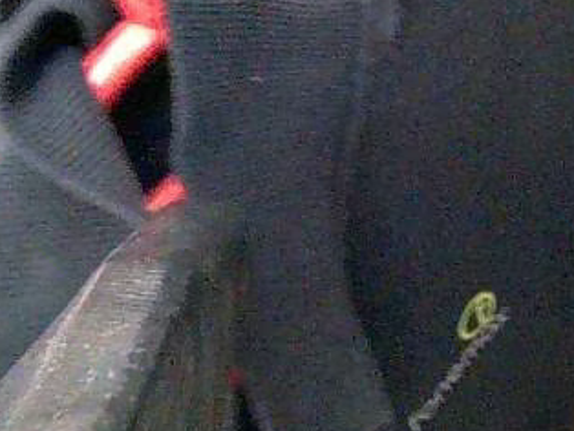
sensor-to-point (22, 389) distance: 66 millimeters
true distance point (77, 375) to point (165, 307): 9 millimeters
point (165, 307)/point (92, 31) closer to camera: Point (165, 307)
distance from camera to point (128, 351): 67 millimeters
depth reading for point (77, 375): 66 millimeters
point (22, 389) ↔ point (92, 31) distance: 78 millimeters
